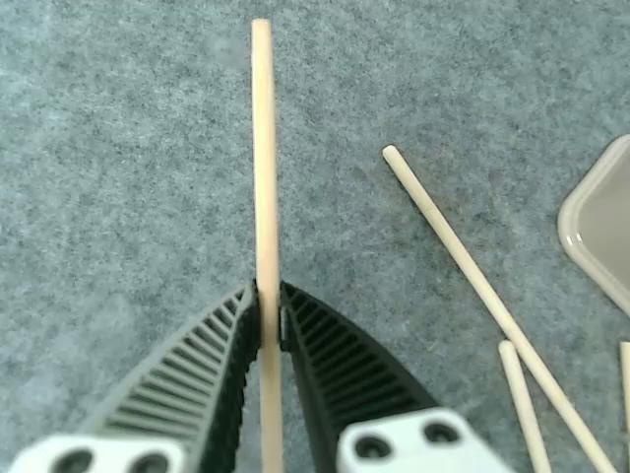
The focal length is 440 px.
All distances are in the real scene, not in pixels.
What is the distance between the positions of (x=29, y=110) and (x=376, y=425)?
0.518 ft

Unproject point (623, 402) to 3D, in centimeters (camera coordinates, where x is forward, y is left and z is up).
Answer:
(18.3, -12.8, -6.8)

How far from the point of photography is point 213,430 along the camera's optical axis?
7.9cm

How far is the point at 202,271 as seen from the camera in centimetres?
15.9

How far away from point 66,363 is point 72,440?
0.281ft

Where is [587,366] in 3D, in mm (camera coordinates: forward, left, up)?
(182, -111, -52)

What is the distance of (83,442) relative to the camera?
0.07 m

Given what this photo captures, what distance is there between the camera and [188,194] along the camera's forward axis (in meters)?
0.16

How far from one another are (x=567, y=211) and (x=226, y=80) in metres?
0.15

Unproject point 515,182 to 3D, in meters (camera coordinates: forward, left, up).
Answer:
(0.190, -0.085, 0.024)

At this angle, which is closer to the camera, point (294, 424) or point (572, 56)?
point (294, 424)

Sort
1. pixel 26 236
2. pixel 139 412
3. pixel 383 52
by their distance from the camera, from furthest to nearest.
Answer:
1. pixel 383 52
2. pixel 26 236
3. pixel 139 412

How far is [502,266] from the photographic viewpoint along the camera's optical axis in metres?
0.18

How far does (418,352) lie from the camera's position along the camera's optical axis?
16.9 centimetres

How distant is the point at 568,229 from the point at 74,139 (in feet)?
0.64

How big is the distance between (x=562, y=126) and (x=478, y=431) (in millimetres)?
135

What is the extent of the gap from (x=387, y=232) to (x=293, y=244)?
38 mm

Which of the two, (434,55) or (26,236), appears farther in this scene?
(434,55)

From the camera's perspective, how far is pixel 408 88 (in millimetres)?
188

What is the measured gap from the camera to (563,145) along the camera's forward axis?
19.7cm

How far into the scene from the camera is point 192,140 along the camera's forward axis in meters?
0.17

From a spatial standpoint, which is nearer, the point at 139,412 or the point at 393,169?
the point at 139,412

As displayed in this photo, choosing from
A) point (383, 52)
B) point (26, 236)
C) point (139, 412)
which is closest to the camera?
point (139, 412)
